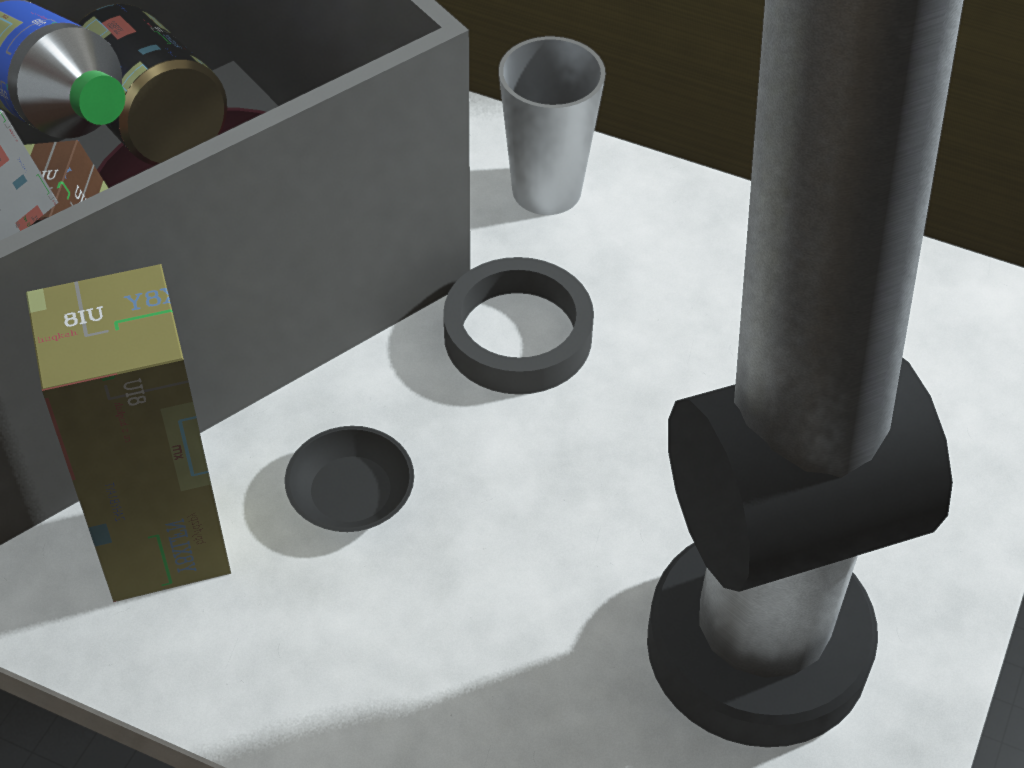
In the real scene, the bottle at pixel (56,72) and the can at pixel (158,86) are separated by 2.8 in, point to point.
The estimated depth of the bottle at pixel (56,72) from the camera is 39.2 in.
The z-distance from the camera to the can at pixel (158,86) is 41.2 in.
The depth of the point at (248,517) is 40.1 in.
